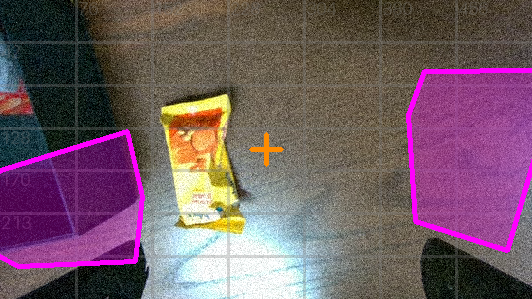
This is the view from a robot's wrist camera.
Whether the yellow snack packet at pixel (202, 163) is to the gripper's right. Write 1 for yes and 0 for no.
0
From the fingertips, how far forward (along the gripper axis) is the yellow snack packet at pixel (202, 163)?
About 14.1 centimetres.
